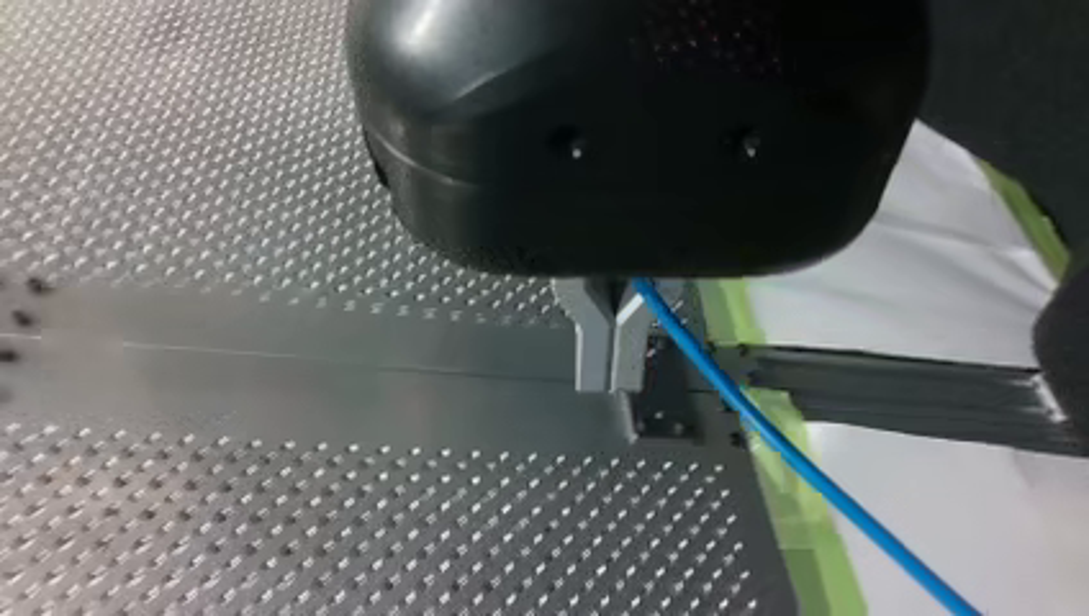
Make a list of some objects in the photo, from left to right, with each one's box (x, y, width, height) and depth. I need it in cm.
perforated metal plate: [0, 0, 794, 613], 52.5 cm
green tape: [699, 280, 169, 336], 55.0 cm
white paper sheet: [750, 123, 306, 244], 78.3 cm
white paper sheet: [809, 424, 280, 192], 59.8 cm
green tape: [976, 159, 95, 121], 86.5 cm

